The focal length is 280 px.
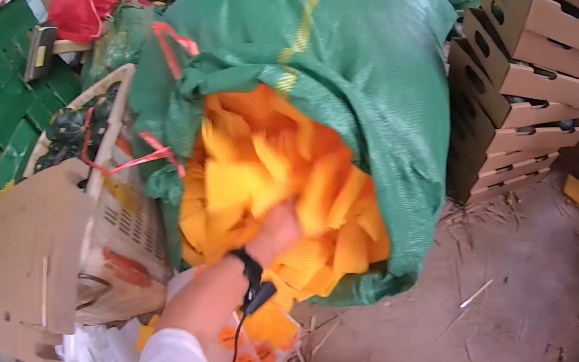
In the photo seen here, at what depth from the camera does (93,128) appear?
1.908 feet

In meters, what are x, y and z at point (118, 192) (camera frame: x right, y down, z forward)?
(-0.362, 0.011, 0.516)

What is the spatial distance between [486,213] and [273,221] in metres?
0.526

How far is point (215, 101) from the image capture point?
1.648ft

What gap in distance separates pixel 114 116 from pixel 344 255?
0.585m

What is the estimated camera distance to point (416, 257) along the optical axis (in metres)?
0.393

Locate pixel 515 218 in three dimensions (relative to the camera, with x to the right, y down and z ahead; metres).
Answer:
(0.581, 0.077, 0.554)

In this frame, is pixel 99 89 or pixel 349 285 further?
pixel 99 89

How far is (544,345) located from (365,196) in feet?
1.913

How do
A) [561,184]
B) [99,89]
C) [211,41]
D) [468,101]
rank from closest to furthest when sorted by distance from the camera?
[211,41], [468,101], [561,184], [99,89]

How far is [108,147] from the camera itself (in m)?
0.488

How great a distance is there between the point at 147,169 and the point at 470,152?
29.38 inches

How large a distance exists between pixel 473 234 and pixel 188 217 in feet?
2.117

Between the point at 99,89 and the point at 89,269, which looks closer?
the point at 89,269

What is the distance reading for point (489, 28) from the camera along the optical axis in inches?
14.63

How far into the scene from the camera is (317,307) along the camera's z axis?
56.0cm

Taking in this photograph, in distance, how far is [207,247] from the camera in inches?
22.03

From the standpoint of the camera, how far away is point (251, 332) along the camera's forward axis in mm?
556

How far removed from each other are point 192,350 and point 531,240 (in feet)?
2.525

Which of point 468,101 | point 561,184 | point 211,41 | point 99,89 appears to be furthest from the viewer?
point 99,89

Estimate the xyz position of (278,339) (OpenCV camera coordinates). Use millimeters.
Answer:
(-32, 339, 541)

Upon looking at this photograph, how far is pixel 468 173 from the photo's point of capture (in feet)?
1.756

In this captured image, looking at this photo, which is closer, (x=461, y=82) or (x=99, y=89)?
(x=461, y=82)
